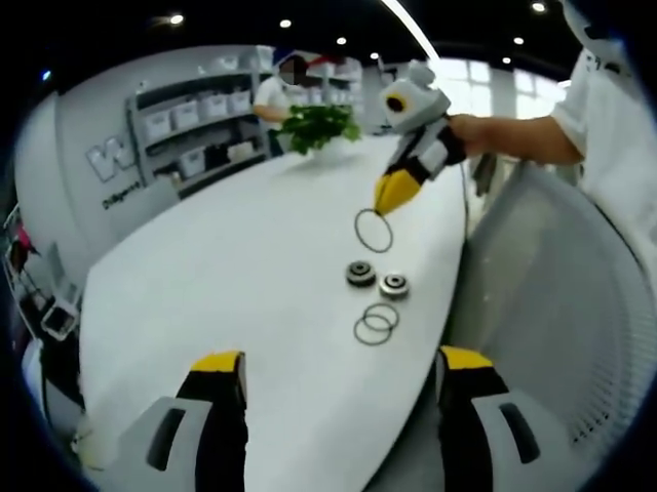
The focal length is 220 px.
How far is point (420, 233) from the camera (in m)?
0.40
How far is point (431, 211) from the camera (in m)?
0.46
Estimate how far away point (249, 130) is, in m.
2.57
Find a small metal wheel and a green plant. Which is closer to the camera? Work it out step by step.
Small metal wheel: at (361, 276), depth ≈ 29.5 cm
Green plant: at (311, 125), depth ≈ 77.4 cm
Compare the depths: 29.5 < 77.4
Answer: small metal wheel
